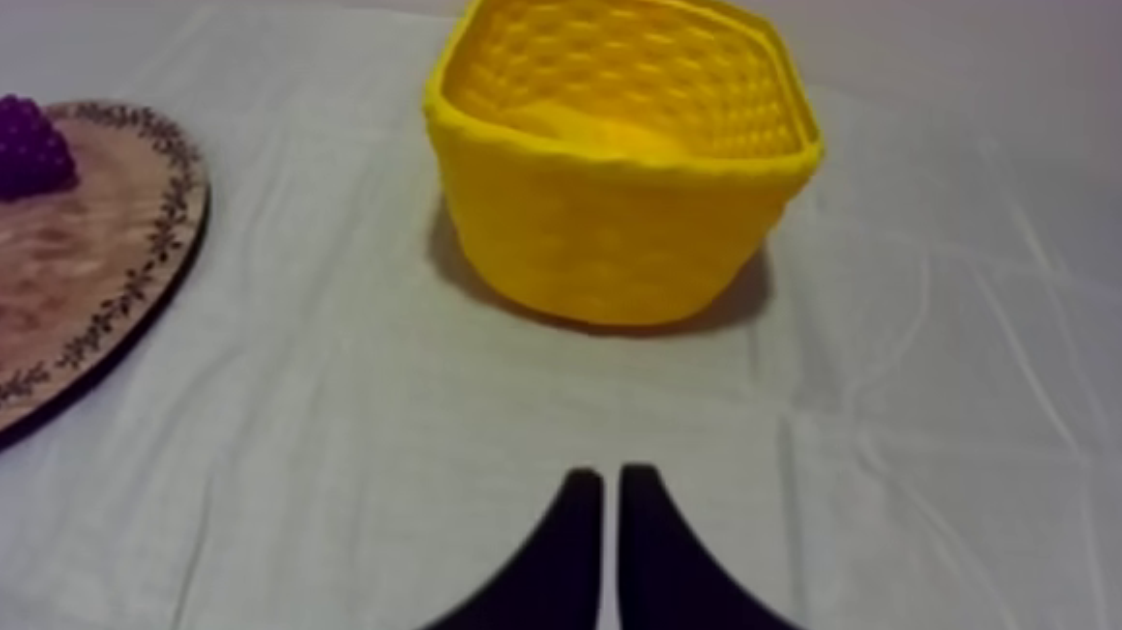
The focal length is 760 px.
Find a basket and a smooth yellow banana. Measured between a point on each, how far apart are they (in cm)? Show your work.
Basket: at (618, 223), depth ~ 30.5 cm
Smooth yellow banana: at (579, 120), depth ~ 47.9 cm
Offset across the image ~ 10.6 cm
Depth offset = 47.9 - 30.5 = 17.4 cm
Distance = sqrt(offset across the image**2 + depth offset**2) = sqrt(10.6**2 + 17.4**2) = 20.4 cm
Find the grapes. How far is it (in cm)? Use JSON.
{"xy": [12, 143], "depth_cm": 32.3}
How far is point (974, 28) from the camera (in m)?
0.571
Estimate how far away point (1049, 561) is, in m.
0.326
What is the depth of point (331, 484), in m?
0.280
